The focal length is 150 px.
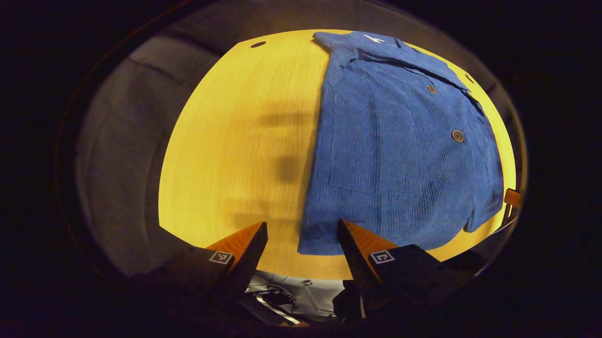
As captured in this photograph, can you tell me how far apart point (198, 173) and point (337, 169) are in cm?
22.4

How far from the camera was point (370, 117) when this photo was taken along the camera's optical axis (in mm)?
171

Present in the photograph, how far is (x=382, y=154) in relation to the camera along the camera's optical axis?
15.9 centimetres

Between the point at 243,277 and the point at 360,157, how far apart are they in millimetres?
172

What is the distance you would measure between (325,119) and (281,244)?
19.0 cm

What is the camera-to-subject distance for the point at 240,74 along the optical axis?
256 mm

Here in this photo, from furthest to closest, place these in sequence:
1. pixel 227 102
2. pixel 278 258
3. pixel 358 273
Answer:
pixel 227 102
pixel 278 258
pixel 358 273

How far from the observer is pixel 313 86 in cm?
20.5

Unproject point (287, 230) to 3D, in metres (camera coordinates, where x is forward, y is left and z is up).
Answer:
(0.174, 0.016, -0.081)

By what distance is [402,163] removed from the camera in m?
0.15

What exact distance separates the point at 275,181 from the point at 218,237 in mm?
143

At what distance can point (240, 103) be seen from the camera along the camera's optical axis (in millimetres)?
231

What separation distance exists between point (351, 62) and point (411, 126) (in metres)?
0.17

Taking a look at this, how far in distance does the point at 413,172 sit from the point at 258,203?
0.662 feet

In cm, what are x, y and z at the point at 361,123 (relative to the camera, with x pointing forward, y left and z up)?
(17.1, -7.8, 7.1)

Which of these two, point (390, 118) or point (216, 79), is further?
point (216, 79)

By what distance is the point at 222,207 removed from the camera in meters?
0.20

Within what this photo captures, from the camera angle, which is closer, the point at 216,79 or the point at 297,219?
the point at 297,219

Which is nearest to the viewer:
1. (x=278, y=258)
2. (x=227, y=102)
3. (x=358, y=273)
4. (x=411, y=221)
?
(x=358, y=273)

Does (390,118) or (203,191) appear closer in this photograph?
(390,118)

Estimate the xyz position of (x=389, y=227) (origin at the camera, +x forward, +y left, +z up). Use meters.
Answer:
(0.139, -0.101, -0.072)

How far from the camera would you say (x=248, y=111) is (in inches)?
8.73

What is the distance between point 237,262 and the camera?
0.07 m
